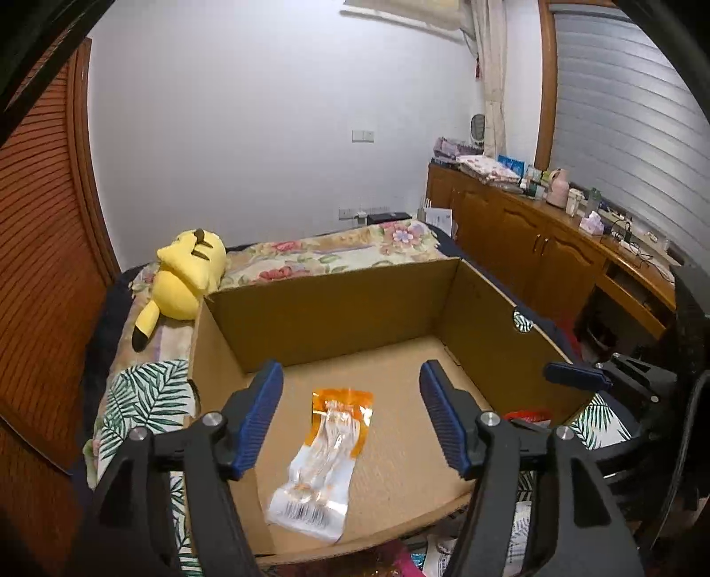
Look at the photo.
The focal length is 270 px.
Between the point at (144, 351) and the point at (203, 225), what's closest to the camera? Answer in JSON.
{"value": "point at (144, 351)"}
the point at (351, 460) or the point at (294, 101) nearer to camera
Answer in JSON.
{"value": "point at (351, 460)"}
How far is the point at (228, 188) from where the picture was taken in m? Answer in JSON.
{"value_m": 1.61}
